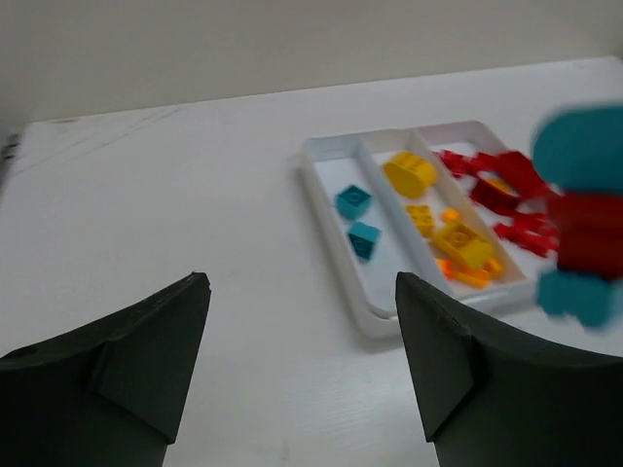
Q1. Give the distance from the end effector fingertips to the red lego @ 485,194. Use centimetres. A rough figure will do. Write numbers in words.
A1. Thirty-nine centimetres.

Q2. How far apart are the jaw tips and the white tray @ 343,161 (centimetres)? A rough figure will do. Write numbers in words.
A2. Thirty-nine centimetres.

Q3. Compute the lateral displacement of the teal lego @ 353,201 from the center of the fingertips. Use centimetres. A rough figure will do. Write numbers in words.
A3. Five centimetres to the right.

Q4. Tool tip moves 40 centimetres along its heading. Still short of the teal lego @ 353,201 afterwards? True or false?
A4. False.

